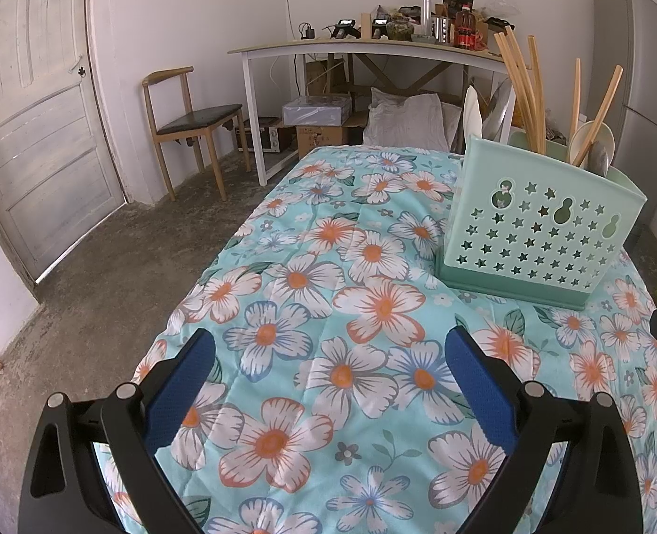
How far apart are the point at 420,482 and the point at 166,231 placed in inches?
53.38

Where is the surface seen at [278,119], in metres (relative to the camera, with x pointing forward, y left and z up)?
(1.732, 0.334, 0.979)

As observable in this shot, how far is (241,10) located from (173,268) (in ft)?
6.11

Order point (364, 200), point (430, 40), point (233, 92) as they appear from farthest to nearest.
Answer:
point (233, 92), point (430, 40), point (364, 200)

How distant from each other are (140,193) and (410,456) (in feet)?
5.76

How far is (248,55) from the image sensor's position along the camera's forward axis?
987mm

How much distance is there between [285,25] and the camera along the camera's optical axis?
1810mm

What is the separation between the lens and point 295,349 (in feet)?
0.67

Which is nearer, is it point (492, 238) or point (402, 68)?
point (492, 238)

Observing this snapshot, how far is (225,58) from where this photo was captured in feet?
4.83

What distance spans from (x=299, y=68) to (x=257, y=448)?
192.7 centimetres

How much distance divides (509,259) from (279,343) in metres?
0.21

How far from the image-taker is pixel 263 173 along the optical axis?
1425 mm

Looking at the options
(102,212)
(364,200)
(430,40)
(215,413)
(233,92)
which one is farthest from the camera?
(233,92)

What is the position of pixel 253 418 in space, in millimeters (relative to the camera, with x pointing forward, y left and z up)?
(167, 49, -100)

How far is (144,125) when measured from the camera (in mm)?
1190

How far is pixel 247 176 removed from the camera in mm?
1554

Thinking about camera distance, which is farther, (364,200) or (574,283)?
(364,200)

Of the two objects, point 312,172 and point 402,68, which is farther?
point 402,68

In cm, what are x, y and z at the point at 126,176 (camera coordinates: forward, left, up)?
(131.1, 117.1, 50.1)

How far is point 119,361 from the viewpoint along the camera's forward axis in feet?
2.31

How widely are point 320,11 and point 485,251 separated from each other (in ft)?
8.26

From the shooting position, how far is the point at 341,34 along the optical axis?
1143 millimetres
